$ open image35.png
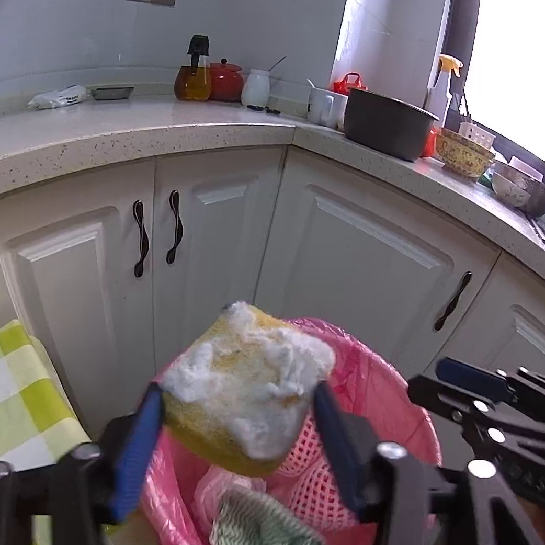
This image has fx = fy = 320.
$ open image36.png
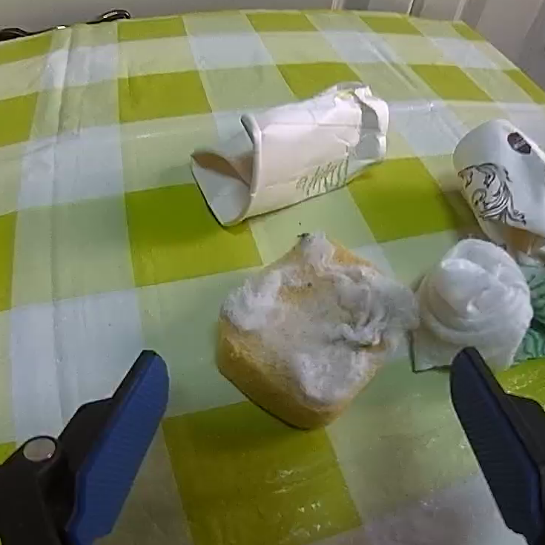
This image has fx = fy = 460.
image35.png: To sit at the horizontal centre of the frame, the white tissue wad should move right.
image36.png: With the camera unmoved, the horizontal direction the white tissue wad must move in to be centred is left.
